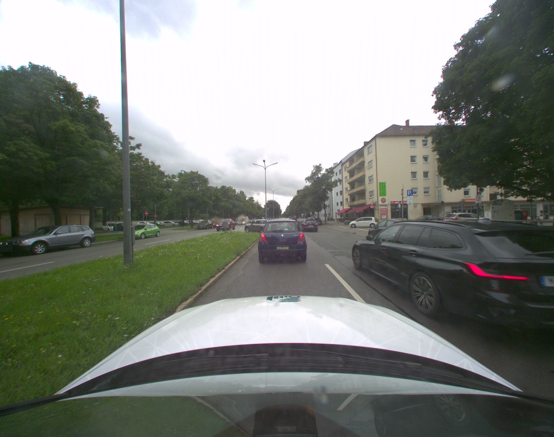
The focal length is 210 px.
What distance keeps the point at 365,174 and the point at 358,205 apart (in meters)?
7.30

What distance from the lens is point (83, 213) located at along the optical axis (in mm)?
30766

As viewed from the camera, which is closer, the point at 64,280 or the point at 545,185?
the point at 64,280

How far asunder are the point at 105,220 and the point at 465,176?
60902 mm

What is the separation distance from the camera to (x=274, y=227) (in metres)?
7.25

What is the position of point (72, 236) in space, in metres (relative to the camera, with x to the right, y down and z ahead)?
(-13.68, 1.28, 13.64)

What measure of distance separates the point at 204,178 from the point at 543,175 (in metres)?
42.4

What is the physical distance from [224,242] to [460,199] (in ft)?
130

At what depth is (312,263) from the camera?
22.3ft

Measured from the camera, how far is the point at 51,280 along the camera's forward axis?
4.79m

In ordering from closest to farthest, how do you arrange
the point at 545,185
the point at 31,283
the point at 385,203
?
the point at 31,283
the point at 545,185
the point at 385,203

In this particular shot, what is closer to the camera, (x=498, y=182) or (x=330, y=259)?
(x=330, y=259)

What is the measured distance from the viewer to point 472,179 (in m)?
16.2

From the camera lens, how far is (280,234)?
6.88 m

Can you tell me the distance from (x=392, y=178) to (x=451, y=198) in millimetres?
9370

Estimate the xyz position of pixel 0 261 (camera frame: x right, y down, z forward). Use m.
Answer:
(-13.31, 2.08, 9.84)

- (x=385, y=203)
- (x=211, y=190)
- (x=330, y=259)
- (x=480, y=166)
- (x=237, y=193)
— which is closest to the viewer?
(x=330, y=259)

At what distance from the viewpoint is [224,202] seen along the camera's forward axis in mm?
55887

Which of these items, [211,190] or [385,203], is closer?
[385,203]

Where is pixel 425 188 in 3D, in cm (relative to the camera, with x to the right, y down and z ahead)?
(2450, -475, 3523)

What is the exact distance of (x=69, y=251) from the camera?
1302 centimetres

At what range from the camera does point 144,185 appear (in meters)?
25.3

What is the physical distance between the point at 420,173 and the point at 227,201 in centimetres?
4484
